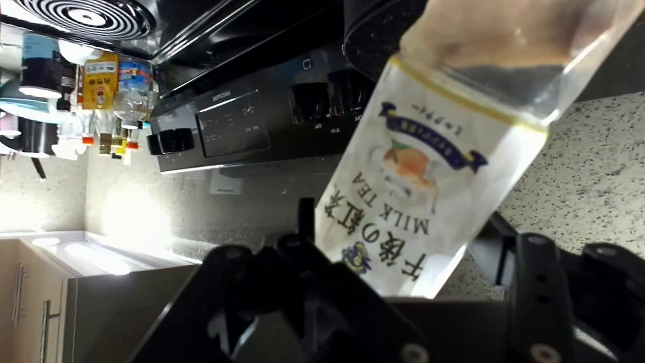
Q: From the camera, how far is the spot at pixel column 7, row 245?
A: 140 centimeters.
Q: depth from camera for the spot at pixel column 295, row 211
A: Its depth is about 73 centimeters.
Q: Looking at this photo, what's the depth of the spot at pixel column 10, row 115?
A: 127 centimeters.
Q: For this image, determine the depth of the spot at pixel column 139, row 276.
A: The camera is 93 centimeters from the spot at pixel column 139, row 276.
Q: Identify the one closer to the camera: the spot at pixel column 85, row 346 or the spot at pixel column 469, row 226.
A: Going with the spot at pixel column 469, row 226.
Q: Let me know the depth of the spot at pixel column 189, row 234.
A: Depth: 109 centimeters.
